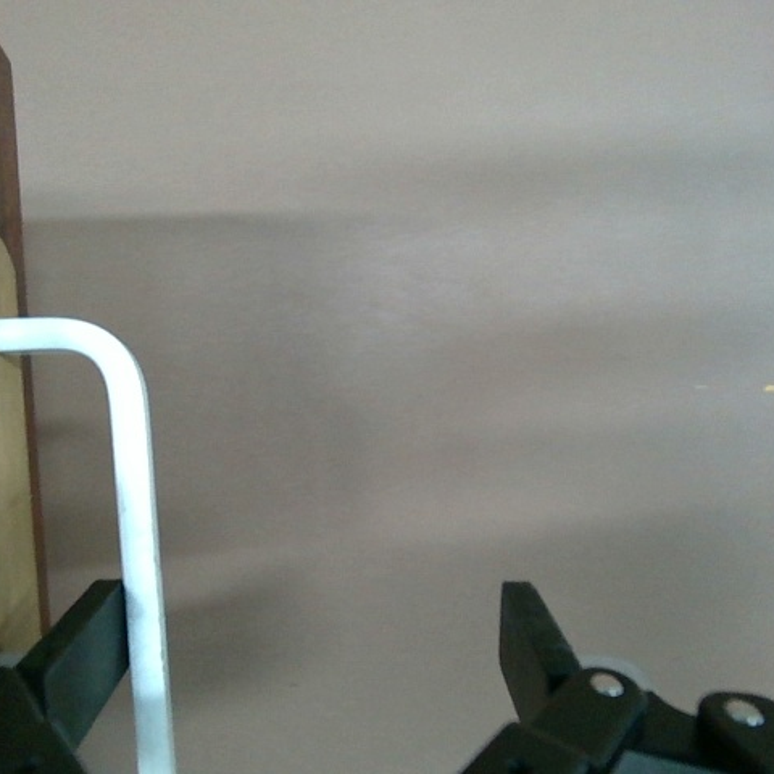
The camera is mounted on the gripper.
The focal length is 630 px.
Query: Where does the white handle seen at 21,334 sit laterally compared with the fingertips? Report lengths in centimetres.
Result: It's 6.8 cm left.
